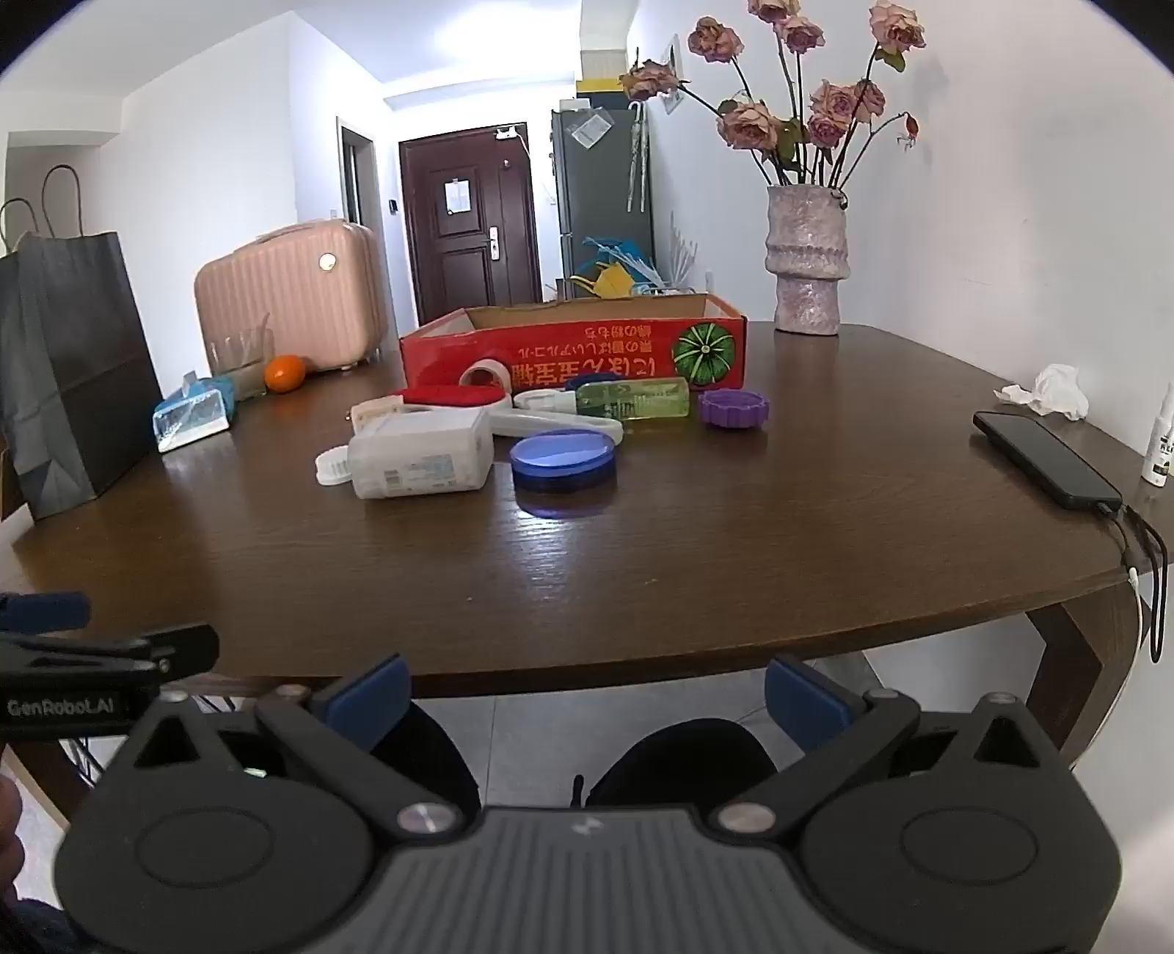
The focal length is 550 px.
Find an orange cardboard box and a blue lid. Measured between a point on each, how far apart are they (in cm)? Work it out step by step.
Orange cardboard box: at (654, 336), depth ≈ 46.9 cm
Blue lid: at (572, 452), depth ≈ 33.5 cm
Offset in the image plane ≈ 14.4 cm
Depth offset = 46.9 - 33.5 = 13.4 cm
Distance = sqrt(offset in the image plane^2 + depth offset^2) = sqrt(14.4^2 + 13.4^2) = 19.7 cm
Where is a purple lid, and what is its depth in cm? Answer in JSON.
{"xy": [727, 409], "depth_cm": 38.2}
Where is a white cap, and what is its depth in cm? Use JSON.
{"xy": [332, 465], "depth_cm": 36.4}
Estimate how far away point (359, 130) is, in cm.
296.8
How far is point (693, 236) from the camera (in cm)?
212.1
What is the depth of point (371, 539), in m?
0.293
